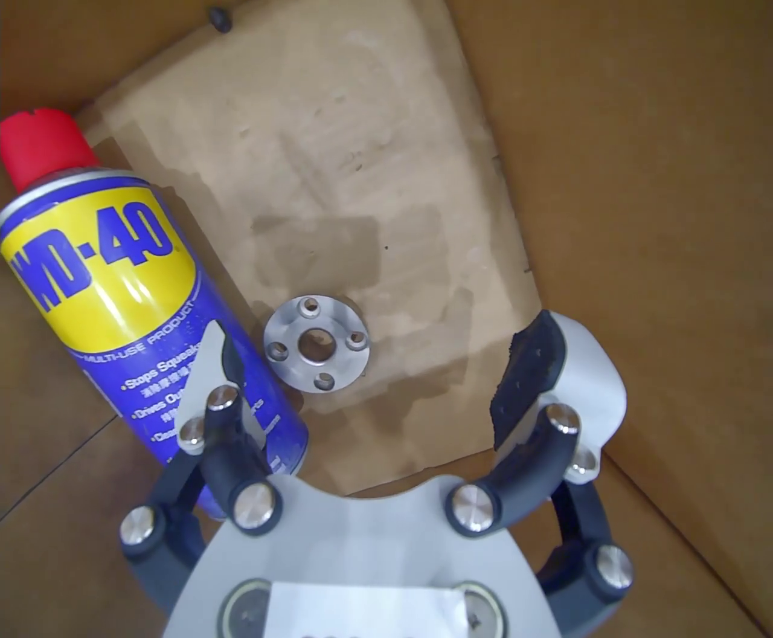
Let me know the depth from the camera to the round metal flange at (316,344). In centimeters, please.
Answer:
Its depth is about 15.3 centimeters.
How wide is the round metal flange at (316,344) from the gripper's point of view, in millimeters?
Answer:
Best guess: 55 millimeters.
